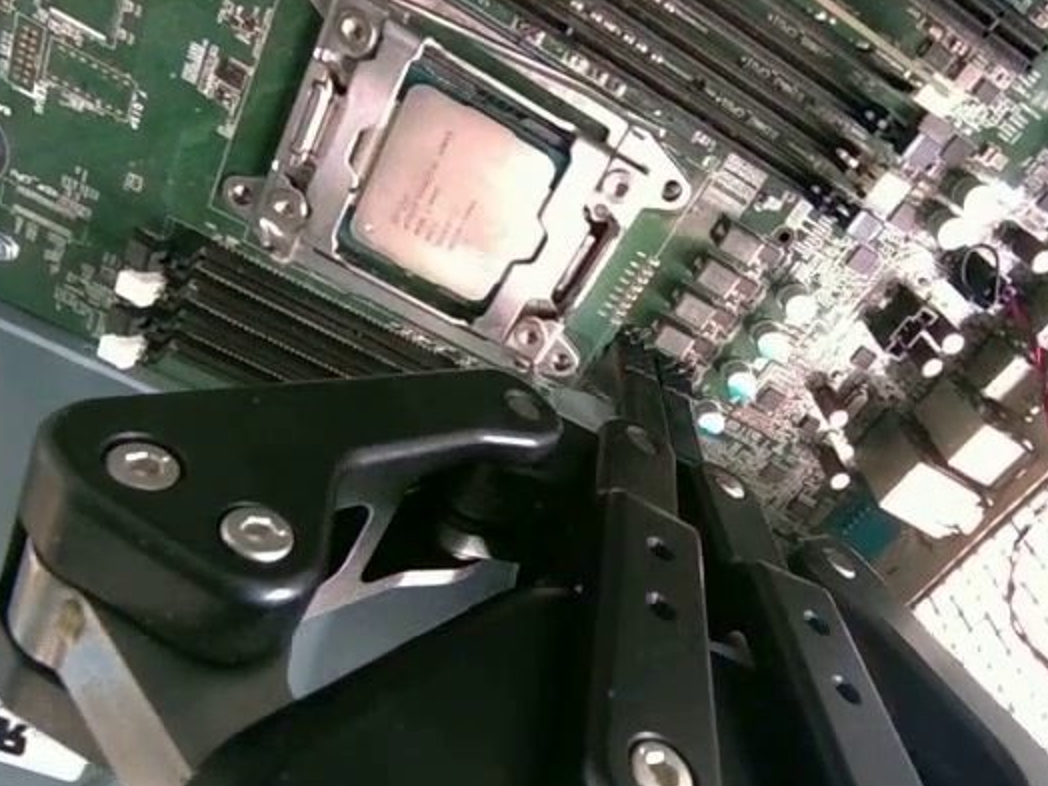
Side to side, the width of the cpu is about 43 millimeters.
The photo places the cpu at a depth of 192 millimeters.
